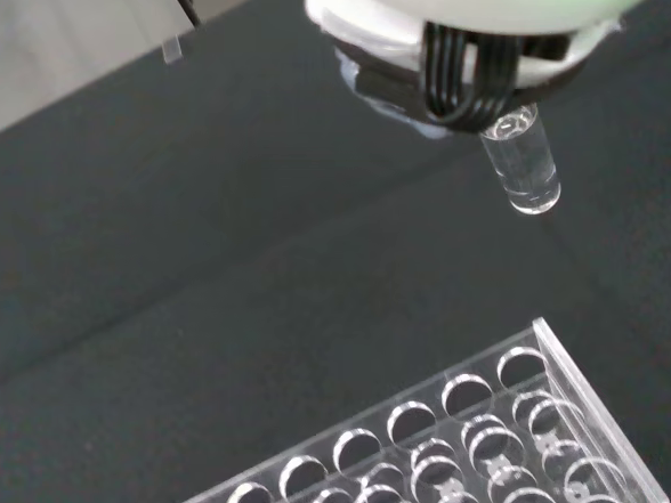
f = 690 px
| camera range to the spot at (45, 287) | 52.6cm. |
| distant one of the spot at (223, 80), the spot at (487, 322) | The spot at (223, 80). |
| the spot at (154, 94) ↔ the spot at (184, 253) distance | 22.0cm. |
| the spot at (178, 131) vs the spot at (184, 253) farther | The spot at (178, 131). |
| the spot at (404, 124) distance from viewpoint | 49.7cm. |
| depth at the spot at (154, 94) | 64.7cm. |
